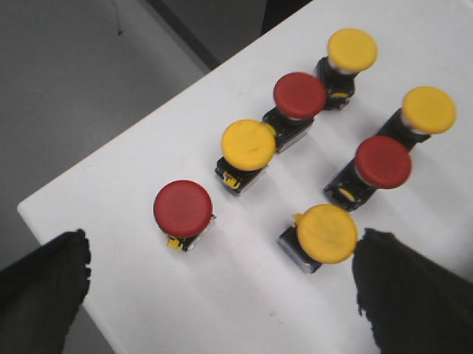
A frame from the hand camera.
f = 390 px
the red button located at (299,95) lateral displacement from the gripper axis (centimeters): right: 5.7
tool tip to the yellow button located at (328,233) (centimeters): 14.8
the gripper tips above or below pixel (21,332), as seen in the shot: above
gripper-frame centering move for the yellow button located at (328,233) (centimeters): right: 6.8; down: 5.3
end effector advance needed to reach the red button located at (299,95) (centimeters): 18.2
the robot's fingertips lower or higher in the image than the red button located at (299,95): lower
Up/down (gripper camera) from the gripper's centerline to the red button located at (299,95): up
